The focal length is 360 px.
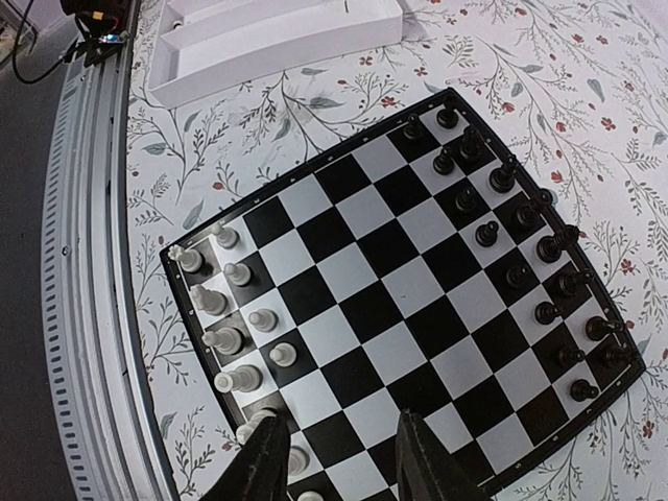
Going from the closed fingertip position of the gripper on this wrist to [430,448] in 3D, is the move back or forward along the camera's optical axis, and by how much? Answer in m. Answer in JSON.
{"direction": "back", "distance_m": 0.022}

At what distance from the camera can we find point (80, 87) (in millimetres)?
384

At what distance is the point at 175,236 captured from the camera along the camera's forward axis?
0.287 metres

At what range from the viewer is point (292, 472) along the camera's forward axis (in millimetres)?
200

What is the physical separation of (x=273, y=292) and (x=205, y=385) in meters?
0.094

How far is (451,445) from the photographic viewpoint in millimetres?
197

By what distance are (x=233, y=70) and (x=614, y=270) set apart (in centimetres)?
38.4

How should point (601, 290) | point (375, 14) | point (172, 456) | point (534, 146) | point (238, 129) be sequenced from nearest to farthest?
point (601, 290)
point (172, 456)
point (534, 146)
point (238, 129)
point (375, 14)

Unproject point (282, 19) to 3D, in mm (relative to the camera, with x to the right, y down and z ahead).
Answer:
(-61, -263, 349)

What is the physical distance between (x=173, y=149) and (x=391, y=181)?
21.4cm

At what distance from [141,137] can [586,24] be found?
53.7 cm

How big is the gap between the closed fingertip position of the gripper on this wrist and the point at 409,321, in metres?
0.139

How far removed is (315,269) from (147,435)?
20.1cm

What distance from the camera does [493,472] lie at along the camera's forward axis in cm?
18.7

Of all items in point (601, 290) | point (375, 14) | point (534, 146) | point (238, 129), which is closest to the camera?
point (601, 290)

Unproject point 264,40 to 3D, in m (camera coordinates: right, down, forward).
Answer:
(-0.078, -0.229, 0.342)

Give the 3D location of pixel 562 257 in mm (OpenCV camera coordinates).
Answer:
(162, 7, 220)

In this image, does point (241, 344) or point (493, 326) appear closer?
point (493, 326)

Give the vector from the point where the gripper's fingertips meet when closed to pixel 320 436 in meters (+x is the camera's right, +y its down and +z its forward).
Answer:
(-0.011, 0.071, 0.117)

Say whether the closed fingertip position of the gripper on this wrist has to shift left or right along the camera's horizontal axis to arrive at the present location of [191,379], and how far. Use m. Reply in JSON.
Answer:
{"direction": "left", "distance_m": 0.114}

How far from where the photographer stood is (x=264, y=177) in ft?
0.951

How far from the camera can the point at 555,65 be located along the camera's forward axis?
0.940 ft

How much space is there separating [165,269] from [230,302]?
0.066 metres

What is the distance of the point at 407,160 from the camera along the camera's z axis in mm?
258

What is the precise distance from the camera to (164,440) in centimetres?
23.8

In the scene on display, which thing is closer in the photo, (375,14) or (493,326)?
(493,326)

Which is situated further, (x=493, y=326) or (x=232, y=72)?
(x=232, y=72)
